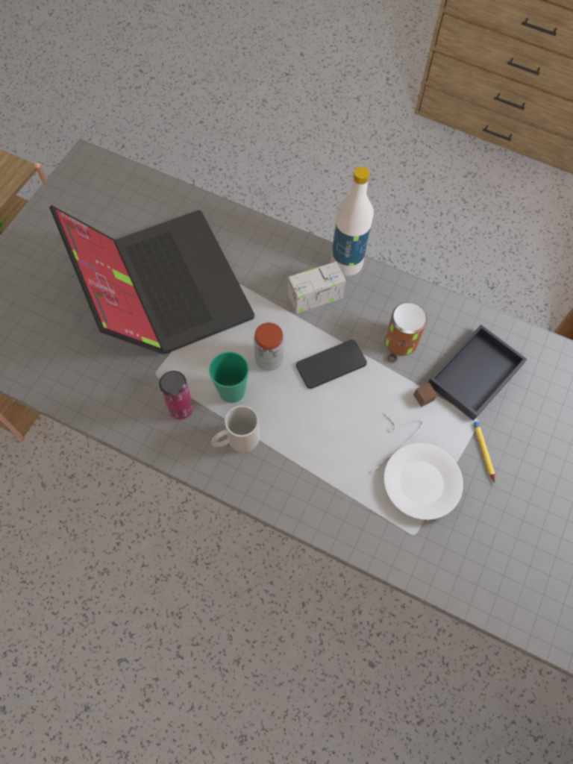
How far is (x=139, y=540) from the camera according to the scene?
2215 mm

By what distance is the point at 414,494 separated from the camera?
53.56 inches

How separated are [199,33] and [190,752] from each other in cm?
298.2

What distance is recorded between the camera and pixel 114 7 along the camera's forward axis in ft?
10.728

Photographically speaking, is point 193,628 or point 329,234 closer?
point 193,628

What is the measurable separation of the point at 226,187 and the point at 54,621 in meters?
1.769

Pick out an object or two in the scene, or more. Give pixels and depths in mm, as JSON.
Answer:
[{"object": "tray", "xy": [477, 371], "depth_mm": 1477}]

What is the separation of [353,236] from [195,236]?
390 mm

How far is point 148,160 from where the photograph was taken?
2880mm

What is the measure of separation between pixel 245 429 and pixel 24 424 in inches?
49.55

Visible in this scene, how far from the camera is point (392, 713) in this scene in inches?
79.33

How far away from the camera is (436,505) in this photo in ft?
4.419

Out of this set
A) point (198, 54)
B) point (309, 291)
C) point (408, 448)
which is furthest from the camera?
point (198, 54)

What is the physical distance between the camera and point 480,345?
1.505 meters

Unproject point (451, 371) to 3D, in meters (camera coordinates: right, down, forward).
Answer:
(0.358, -0.022, 1.476)

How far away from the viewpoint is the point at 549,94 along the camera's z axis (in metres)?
2.623

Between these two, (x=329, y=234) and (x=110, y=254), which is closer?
(x=110, y=254)

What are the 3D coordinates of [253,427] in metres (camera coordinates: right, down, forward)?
(-0.069, 0.094, 1.415)
